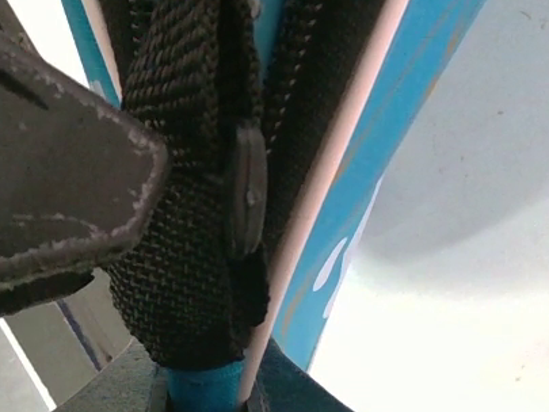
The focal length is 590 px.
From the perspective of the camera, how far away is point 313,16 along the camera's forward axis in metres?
0.071

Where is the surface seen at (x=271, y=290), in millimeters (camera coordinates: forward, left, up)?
(79, 1, -12)

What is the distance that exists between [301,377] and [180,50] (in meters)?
0.056

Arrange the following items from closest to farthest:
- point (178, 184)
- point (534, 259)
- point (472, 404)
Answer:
point (178, 184)
point (534, 259)
point (472, 404)

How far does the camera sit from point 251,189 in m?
0.069

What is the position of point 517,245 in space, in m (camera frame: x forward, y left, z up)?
(0.279, -0.110, -0.019)

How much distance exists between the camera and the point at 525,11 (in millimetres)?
262

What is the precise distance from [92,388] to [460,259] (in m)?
0.234

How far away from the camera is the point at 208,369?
7.8 centimetres

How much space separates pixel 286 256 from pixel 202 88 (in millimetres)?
26

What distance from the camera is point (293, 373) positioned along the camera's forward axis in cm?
9.7

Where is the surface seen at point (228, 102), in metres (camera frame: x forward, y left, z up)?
(0.070, 0.006, 0.012)

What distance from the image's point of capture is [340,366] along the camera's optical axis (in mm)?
324

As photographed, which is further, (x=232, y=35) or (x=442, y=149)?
(x=442, y=149)

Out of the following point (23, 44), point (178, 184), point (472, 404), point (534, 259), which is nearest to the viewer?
point (178, 184)

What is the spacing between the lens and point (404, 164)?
0.955 feet

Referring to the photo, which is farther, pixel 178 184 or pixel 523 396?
pixel 523 396

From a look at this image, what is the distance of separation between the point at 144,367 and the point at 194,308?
30mm

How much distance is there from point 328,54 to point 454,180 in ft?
0.744

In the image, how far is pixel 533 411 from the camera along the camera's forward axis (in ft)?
0.948

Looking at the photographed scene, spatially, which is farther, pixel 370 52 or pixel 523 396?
pixel 523 396

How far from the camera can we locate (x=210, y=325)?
0.073 meters

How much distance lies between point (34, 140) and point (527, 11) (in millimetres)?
258
